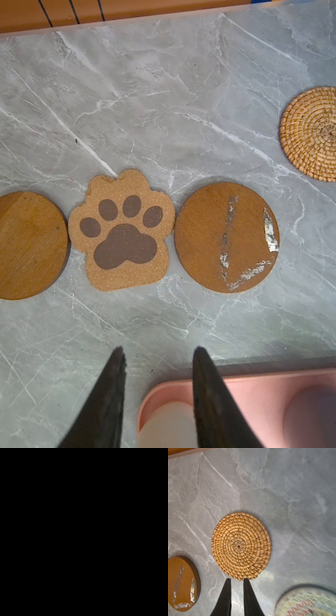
Q: Is the rattan coaster at pixel (x=241, y=546) still farther away than 0.2 m along the line the tool tip is pointing? Yes or no?
A: No.
Q: Exercise: find the lateral displacement from the fingertips to the rattan coaster at pixel (x=241, y=546). Report lengths in meters.
A: Right 0.005 m.
